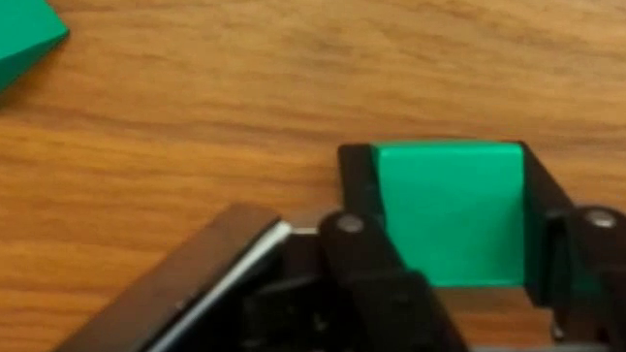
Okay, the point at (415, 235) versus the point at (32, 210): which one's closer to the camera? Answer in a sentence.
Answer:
The point at (415, 235) is nearer the lens.
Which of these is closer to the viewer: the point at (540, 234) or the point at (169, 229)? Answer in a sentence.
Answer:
The point at (540, 234) is closer to the camera.
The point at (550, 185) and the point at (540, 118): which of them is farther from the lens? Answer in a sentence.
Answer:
The point at (540, 118) is the farther one.
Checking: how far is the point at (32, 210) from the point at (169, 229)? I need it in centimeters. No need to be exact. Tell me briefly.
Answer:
Looks like 4 cm.
